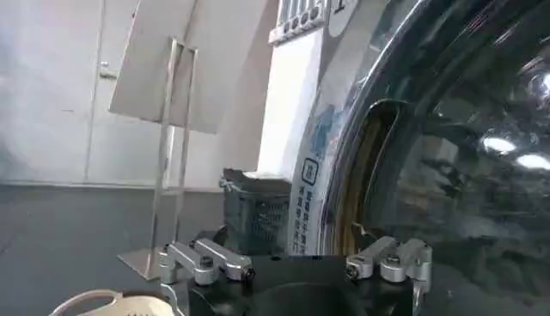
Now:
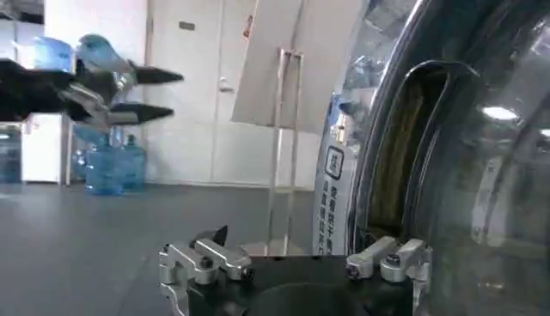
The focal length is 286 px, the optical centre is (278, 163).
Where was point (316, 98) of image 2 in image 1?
[210, 96]
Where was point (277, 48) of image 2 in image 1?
[168, 38]
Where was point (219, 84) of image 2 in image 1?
[99, 69]
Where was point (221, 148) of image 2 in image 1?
[99, 144]
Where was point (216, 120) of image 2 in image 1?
[93, 110]
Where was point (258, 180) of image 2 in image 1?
[144, 181]
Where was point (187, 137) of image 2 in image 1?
[52, 128]
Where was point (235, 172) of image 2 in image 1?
[117, 171]
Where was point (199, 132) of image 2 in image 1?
[70, 123]
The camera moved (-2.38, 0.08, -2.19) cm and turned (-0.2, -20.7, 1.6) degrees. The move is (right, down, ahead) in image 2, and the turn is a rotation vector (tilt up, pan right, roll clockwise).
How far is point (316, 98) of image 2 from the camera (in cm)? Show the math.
Match in image 1: (210, 96)
Lens distortion: small
Corrected for the turn = (210, 96) rotated by (0.2, 20.7, -1.6) degrees = (313, 97)
Parallax in x = 313 − 316 = -3 px, too small to triangulate
Estimated depth ≈ 155.9 cm
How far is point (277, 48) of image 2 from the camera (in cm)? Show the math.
Match in image 1: (168, 38)
Lens distortion: small
Corrected for the turn = (168, 38) rotated by (0.2, 20.7, -1.6) degrees = (273, 47)
Parallax in x = 273 − 277 = -4 px, too small to triangulate
Estimated depth ≈ 138.5 cm
